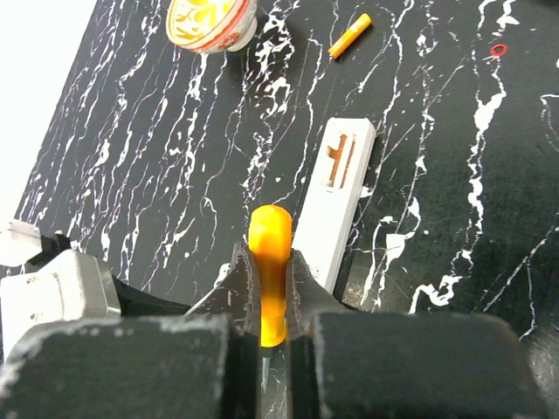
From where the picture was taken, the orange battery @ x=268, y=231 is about 11.8 cm away.
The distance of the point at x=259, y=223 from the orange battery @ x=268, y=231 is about 0.5 cm.
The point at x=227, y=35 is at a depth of 33.7 cm.
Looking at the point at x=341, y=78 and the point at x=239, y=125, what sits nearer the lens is the point at x=341, y=78.
